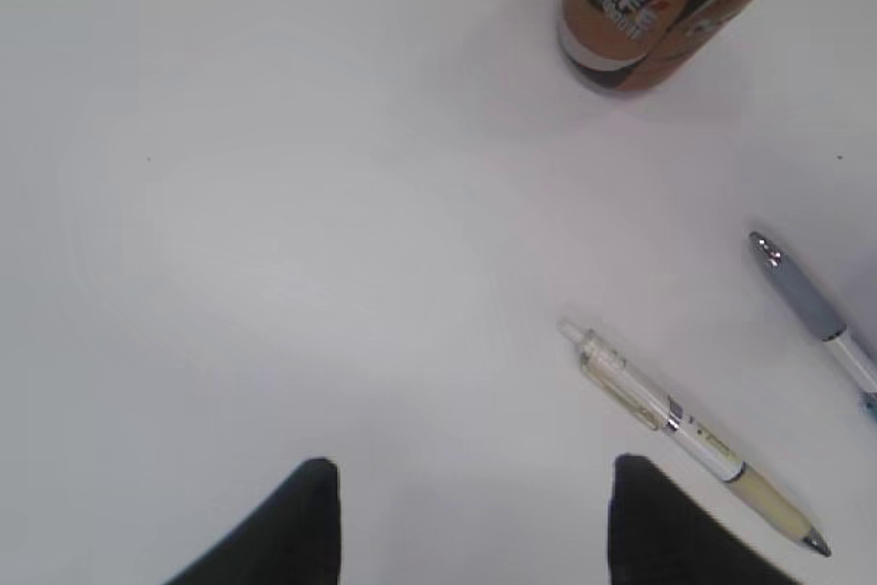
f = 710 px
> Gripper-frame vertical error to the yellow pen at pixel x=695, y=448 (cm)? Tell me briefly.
You'd move 8.0 centimetres down.
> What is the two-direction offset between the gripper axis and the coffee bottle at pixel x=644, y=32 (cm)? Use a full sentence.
Pointing the fingers straight at the coffee bottle at pixel x=644, y=32 calls for a shift of 5.9 centimetres right and 7.7 centimetres up.
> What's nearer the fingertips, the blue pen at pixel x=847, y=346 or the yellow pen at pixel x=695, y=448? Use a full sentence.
Of the two candidates, the blue pen at pixel x=847, y=346 and the yellow pen at pixel x=695, y=448, the one nearest the TCP is the yellow pen.
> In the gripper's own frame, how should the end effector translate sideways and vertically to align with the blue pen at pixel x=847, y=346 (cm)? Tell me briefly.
The gripper should go 15.9 centimetres right and 4.7 centimetres down.
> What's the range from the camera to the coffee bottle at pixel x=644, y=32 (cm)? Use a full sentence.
Relative to the camera, the coffee bottle at pixel x=644, y=32 sits at a depth of 24.8 centimetres.
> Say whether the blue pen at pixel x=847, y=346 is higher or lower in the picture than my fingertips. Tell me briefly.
In the picture, the blue pen at pixel x=847, y=346 appears higher than the fingertips.
